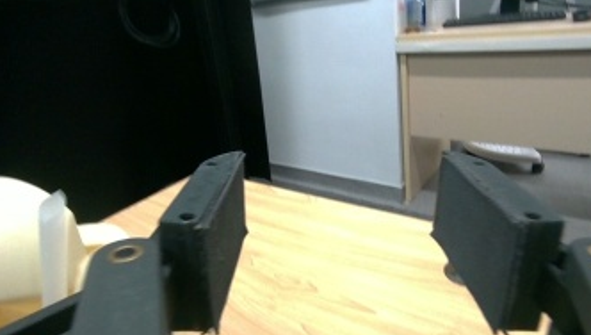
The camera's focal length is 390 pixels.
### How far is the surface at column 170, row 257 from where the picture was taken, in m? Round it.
0.07 m

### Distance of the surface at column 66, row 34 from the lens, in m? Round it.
1.40 m

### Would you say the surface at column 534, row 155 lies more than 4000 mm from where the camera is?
Nope

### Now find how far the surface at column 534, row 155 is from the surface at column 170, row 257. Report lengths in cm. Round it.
197 cm

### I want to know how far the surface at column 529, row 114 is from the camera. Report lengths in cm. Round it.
129 cm

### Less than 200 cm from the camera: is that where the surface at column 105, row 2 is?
Yep

